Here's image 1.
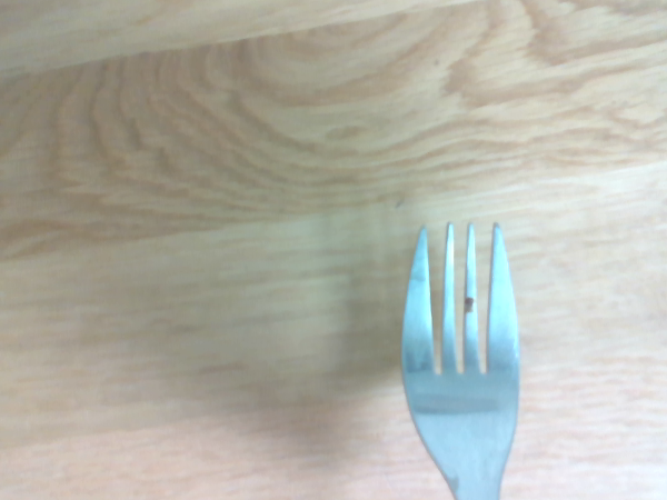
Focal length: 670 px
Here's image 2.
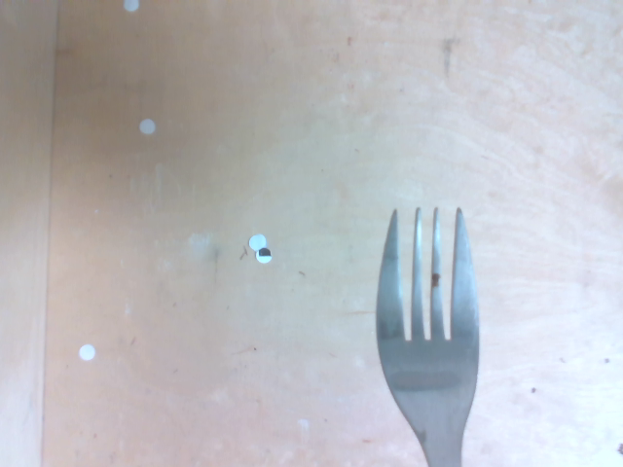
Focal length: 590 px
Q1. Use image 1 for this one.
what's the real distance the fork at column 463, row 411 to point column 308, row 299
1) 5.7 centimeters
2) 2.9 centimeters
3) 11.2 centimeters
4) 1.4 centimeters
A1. 1) 5.7 centimeters

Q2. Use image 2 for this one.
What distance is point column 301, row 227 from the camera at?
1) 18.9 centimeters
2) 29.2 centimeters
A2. 2) 29.2 centimeters

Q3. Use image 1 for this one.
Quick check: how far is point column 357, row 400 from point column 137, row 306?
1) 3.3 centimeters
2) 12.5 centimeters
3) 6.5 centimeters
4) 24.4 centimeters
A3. 3) 6.5 centimeters

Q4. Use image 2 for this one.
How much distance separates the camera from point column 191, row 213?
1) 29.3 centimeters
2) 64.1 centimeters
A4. 1) 29.3 centimeters

